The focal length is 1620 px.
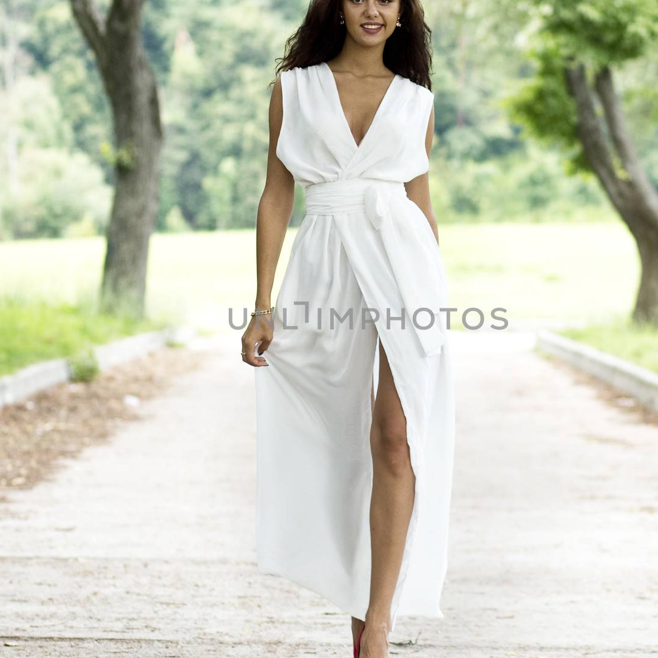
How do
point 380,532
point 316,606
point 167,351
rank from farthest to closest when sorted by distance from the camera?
point 167,351
point 316,606
point 380,532

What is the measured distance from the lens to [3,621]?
19.2 ft

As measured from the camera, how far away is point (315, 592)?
5158 millimetres

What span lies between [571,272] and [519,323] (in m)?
17.3

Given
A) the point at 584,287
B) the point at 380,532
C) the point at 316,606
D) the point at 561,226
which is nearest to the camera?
the point at 380,532

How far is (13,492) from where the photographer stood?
31.1ft

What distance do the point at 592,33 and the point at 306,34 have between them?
64.4 ft

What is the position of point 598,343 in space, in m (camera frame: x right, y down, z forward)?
(3.84, 0.21, 23.05)

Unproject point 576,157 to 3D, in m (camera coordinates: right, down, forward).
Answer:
(4.16, -2.88, 27.17)

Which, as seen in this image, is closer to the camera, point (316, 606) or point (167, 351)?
point (316, 606)

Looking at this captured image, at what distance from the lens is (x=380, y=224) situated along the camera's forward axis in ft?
16.5

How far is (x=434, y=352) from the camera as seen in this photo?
5022 millimetres

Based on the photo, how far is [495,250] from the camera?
193ft

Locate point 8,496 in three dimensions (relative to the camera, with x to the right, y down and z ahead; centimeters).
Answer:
(-183, 95, 933)

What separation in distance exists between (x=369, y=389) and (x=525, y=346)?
23.0 m

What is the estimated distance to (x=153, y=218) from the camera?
84.2ft

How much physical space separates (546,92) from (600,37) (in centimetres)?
189

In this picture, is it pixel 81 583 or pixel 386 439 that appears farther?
pixel 81 583

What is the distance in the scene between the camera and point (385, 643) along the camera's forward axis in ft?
15.9

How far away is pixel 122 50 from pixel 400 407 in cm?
2008

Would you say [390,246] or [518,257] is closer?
[390,246]

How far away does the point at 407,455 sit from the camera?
501cm

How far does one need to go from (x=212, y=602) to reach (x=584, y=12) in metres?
18.9
